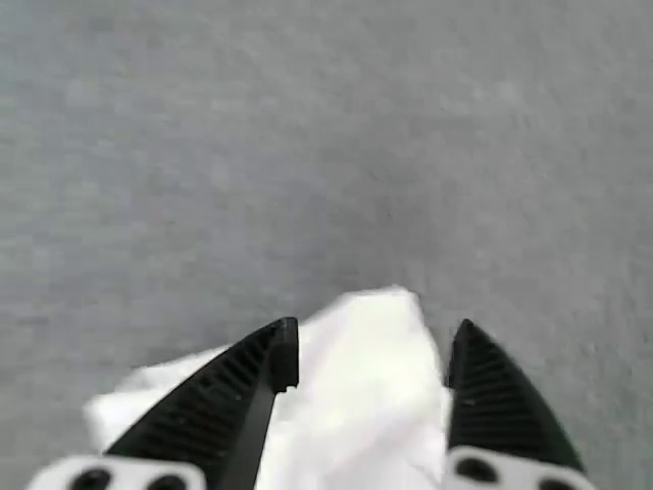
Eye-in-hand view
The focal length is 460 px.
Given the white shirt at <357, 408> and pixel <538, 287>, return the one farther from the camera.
pixel <538, 287>
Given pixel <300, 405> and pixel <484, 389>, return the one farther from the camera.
pixel <300, 405>
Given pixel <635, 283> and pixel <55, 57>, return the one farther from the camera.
pixel <635, 283>
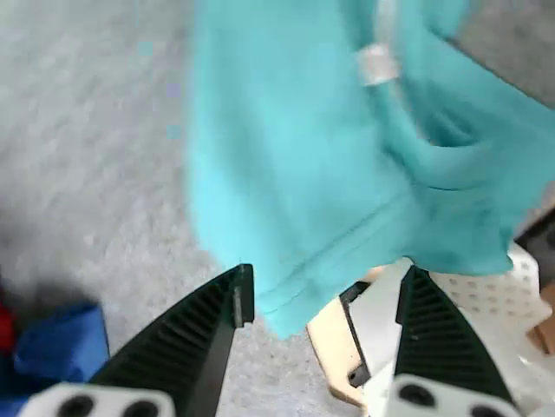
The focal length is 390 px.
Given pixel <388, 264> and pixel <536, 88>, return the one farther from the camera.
pixel <388, 264>
